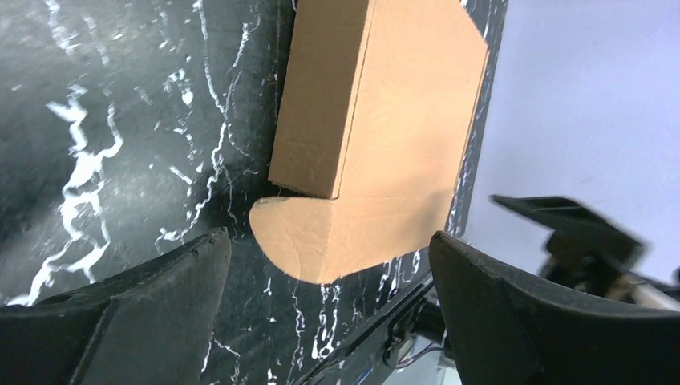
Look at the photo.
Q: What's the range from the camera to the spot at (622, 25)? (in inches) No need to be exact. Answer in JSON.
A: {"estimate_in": 23}
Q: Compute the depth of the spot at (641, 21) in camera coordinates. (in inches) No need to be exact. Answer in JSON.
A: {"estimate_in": 22}
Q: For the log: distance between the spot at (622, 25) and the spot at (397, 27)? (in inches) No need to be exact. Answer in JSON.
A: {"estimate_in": 23}
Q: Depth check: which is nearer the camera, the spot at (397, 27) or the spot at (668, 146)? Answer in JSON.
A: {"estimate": "spot at (397, 27)"}
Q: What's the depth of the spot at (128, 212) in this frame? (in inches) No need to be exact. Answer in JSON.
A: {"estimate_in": 7}
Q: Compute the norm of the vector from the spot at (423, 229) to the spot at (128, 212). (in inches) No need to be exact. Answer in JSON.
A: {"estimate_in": 11}
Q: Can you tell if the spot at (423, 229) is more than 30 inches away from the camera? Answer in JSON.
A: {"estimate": false}
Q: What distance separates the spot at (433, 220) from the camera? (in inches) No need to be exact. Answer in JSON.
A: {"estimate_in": 15}
